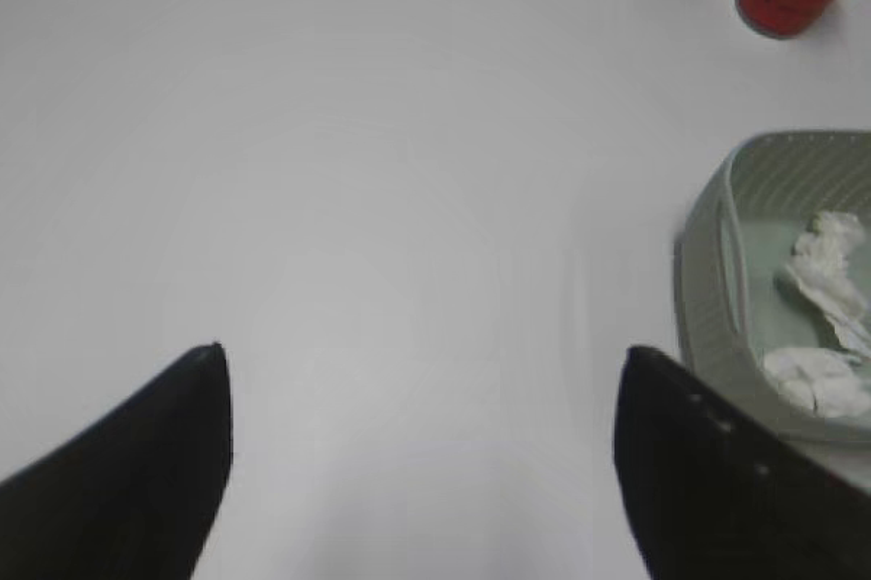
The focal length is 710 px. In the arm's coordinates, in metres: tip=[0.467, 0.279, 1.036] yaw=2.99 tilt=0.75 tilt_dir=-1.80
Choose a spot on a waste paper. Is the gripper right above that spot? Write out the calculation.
Waste paper: at (819, 376)
Where the gripper would land: (379, 472)
Offset right in the image: about 0.241 m
Offset up in the image: about 0.053 m
Image right, in the arm's axes = (cos(yaw), sin(yaw)) = (cos(2.99), sin(2.99)) = (-0.989, 0.151)
Image up, in the arm's axes = (-sin(yaw), cos(yaw)) = (-0.151, -0.989)
Move = offset right * image right + offset up * image up = 0.241 * (-0.989, 0.151) + 0.053 * (-0.151, -0.989) = (-0.246, -0.016) m
Goal = tip + move = (0.467, 0.279) + (-0.246, -0.016) = (0.221, 0.263) m
Distance to move = sqrt((-0.246)^2 + (-0.016)^2) = 0.247 m
Lined up (within 0.02 m)? 0.247 >= 0.02, so no
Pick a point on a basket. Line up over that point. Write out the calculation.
Basket: at (705, 277)
Where the gripper would land: (379, 472)
Offset right in the image: about 0.166 m
Offset up in the image: about 0.095 m
Image right, in the arm's axes = (cos(yaw), sin(yaw)) = (cos(2.99), sin(2.99)) = (-0.989, 0.151)
Image up, in the arm's axes = (-sin(yaw), cos(yaw)) = (-0.151, -0.989)
Move = offset right * image right + offset up * image up = 0.166 * (-0.989, 0.151) + 0.095 * (-0.151, -0.989) = (-0.179, -0.069) m
Goal = tip + move = (0.467, 0.279) + (-0.179, -0.069) = (0.288, 0.210) m
Distance to move = sqrt((-0.179)^2 + (-0.069)^2) = 0.192 m
Lined up already (within 0.02 m)? 0.192 >= 0.02, so no
